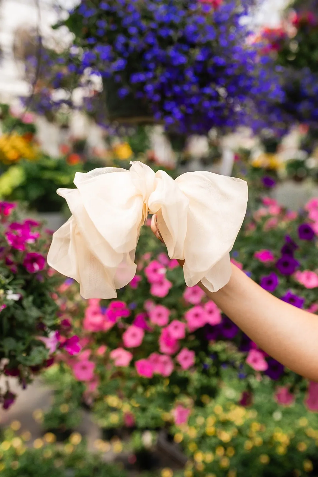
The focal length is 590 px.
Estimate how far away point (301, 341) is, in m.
0.800
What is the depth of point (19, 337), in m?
0.936
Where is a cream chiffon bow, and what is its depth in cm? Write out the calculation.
Position in the image: (123, 215)
Edge pixels: (53, 238), (245, 211)
Span in the image = √((245 − 53)² + (238 − 211)²) = 194 px
Actual span ≈ 24.0 cm
Depth = focal length × actual span ÷ span in the image = 590 × 24.0 ÷ 194 = 73.0 cm
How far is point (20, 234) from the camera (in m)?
0.970
